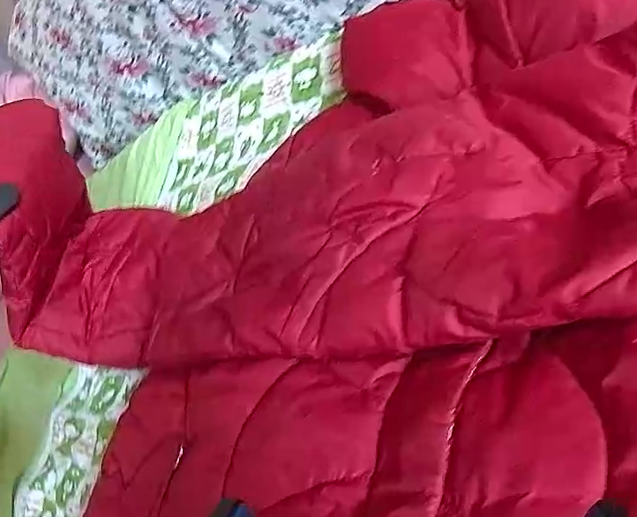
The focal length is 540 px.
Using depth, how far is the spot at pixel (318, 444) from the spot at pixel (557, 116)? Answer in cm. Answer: 19.5 cm
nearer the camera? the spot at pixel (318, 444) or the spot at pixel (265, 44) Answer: the spot at pixel (318, 444)
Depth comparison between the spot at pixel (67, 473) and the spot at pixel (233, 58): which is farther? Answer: the spot at pixel (233, 58)
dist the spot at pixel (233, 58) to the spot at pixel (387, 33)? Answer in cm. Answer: 25.6 cm
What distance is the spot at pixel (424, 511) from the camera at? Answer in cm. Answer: 18.0 cm
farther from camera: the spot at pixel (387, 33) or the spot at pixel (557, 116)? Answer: the spot at pixel (387, 33)
